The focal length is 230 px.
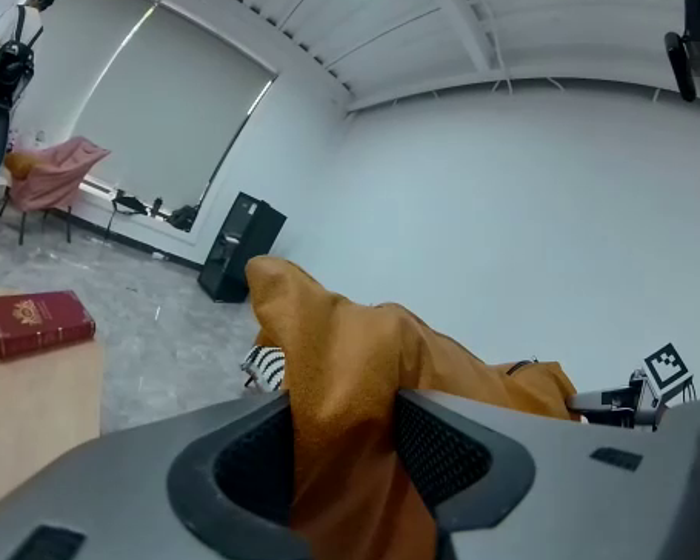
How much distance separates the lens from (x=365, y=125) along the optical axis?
2496 mm

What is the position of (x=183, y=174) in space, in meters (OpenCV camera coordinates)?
(-1.879, -1.189, 2.176)

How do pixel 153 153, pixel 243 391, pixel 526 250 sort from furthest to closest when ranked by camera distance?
1. pixel 153 153
2. pixel 243 391
3. pixel 526 250

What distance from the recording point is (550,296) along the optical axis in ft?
2.921

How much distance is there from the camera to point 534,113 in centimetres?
111.1

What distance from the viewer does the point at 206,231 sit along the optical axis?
7.959ft

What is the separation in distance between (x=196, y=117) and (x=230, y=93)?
48.4cm

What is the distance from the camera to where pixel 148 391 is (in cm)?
85.0

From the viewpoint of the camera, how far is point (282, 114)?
93.34 inches

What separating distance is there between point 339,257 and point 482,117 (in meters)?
1.636

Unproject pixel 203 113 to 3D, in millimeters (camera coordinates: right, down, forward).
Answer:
(-1642, -1873, 2026)

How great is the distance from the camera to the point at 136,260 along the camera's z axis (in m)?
1.826

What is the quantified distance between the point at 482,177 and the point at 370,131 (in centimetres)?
161.3

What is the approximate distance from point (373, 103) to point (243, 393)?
3.115 m

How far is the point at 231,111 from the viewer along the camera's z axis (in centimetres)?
217.2

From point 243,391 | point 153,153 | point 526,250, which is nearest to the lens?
point 526,250

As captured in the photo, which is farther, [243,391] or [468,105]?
[468,105]

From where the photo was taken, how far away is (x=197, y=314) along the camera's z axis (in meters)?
1.699

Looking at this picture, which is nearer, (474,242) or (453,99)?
(474,242)

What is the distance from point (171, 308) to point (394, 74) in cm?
305.4

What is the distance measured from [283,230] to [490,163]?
234.3 centimetres

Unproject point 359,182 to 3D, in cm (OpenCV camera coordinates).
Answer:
(9.2, -97.3, 221.0)
